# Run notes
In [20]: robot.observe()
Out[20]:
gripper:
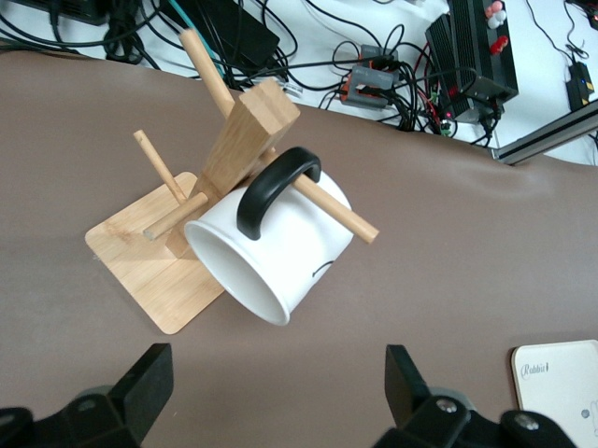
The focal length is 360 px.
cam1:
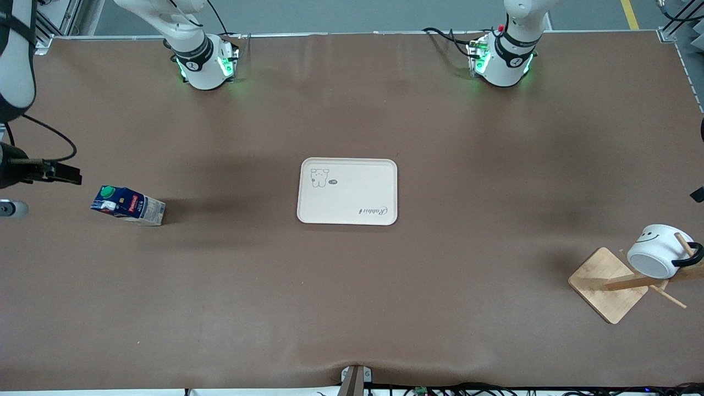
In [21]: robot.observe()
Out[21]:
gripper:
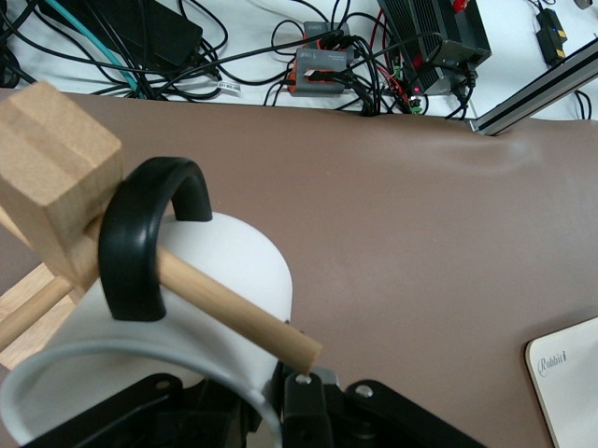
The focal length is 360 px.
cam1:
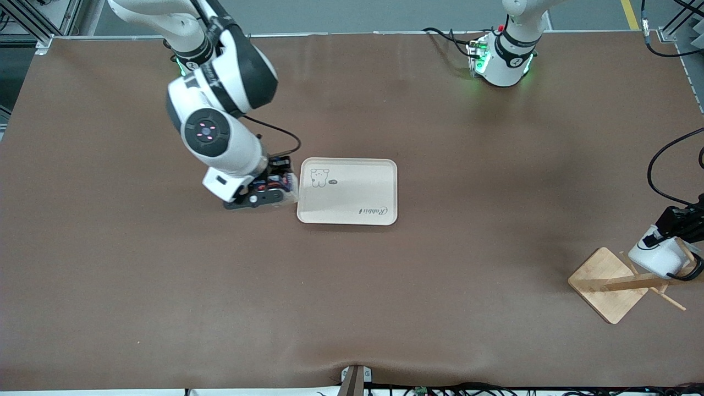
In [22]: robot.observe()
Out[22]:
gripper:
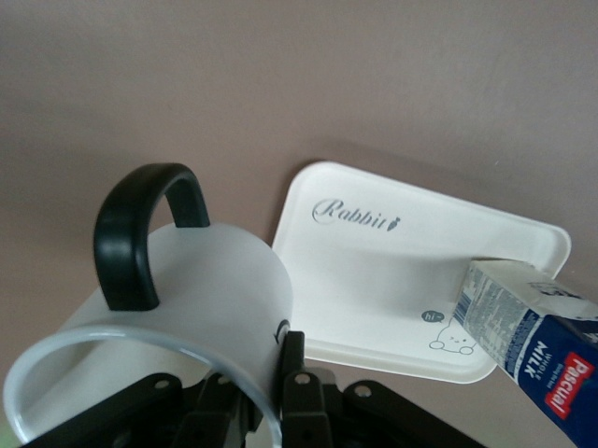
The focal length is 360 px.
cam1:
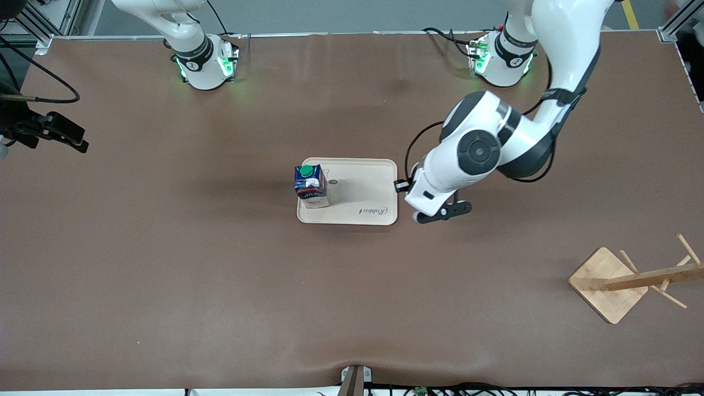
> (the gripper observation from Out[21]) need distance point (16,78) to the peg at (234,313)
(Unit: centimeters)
46.0
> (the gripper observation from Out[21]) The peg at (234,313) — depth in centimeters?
10.0
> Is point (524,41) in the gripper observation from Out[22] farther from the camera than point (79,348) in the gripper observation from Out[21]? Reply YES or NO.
YES
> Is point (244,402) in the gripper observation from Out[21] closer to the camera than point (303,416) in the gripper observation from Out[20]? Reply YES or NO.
YES
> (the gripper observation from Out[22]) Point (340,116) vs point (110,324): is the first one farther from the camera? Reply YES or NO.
YES
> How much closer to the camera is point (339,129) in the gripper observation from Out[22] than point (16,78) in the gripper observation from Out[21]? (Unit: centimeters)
7.7
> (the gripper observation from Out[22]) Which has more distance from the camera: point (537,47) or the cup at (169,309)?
point (537,47)
